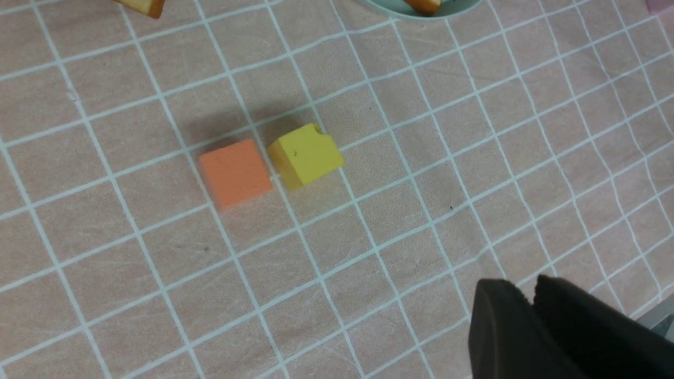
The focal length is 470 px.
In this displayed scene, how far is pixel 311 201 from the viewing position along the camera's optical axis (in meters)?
0.348

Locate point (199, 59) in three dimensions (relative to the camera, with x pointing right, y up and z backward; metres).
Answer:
(-0.098, 0.096, -0.335)

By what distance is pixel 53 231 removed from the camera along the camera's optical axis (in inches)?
11.56

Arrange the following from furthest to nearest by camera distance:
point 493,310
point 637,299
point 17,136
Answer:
1. point 637,299
2. point 17,136
3. point 493,310

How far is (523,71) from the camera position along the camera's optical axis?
425 millimetres

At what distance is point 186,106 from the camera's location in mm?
328

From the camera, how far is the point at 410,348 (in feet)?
1.178

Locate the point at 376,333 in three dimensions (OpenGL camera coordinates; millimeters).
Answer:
(27, -102, -352)

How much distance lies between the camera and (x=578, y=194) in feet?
1.405

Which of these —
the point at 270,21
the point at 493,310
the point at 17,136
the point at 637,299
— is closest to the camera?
the point at 493,310

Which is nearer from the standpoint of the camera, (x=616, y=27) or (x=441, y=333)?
(x=441, y=333)

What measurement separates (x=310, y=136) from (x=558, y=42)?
0.899 feet

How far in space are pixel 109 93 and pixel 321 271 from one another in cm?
18.7

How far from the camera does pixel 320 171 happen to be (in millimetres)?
317

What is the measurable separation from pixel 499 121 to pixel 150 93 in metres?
0.280

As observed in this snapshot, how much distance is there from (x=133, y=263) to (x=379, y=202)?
0.178m

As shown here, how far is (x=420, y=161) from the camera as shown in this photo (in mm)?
381

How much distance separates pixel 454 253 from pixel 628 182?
200 millimetres

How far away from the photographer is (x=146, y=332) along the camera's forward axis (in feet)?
0.995

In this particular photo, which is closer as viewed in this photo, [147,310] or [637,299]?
[147,310]

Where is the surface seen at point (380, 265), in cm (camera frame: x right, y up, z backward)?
(3.1, -5.3, -35.9)

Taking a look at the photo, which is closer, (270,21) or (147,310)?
(147,310)

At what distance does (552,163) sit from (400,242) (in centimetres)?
16.5
